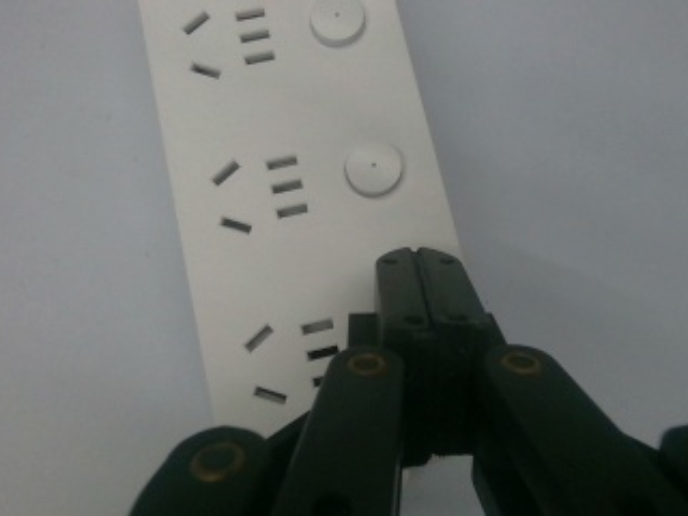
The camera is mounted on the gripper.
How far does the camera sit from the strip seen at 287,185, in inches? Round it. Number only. 5
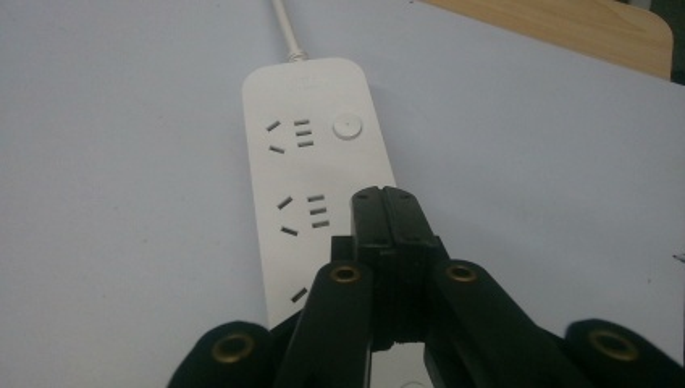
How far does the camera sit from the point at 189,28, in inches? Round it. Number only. 9
